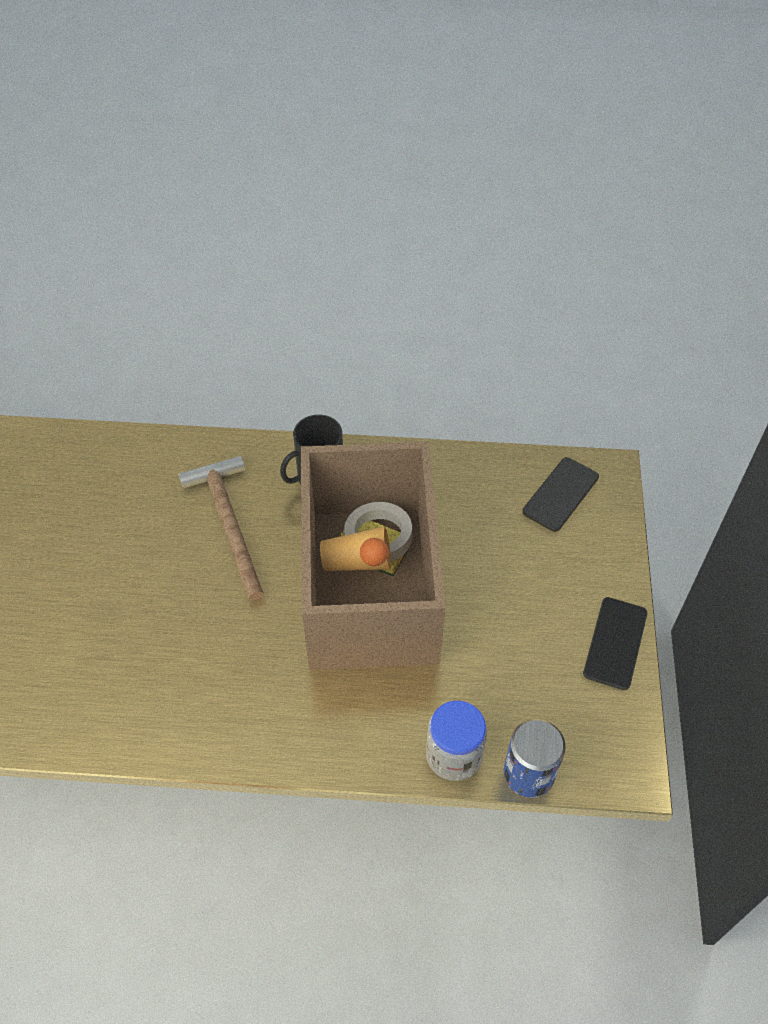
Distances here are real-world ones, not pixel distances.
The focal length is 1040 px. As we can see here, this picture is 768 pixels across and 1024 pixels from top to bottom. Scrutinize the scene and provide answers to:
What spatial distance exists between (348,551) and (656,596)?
3.585 feet

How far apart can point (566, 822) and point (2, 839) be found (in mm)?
1137

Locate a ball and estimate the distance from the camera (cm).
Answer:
(374, 552), 152.6 cm

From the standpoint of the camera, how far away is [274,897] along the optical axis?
2020 mm

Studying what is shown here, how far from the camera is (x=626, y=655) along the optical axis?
62.55 inches

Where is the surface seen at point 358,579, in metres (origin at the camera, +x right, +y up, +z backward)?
(-0.041, -0.109, -1.673)

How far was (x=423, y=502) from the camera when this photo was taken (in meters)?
1.617

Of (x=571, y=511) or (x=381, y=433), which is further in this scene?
(x=381, y=433)

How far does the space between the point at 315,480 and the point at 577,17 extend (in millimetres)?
2948

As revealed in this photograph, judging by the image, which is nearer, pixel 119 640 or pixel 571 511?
pixel 119 640

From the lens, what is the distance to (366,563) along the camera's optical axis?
154.0 cm

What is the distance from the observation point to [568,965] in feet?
6.396

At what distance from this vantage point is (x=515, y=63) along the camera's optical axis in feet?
12.089

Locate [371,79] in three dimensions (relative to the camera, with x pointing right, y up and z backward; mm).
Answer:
(-44, 1511, -3626)

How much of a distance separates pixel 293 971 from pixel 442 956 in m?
0.281

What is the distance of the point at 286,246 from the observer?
3119 mm

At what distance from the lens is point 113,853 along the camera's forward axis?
6.787ft

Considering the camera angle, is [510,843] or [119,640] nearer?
[119,640]
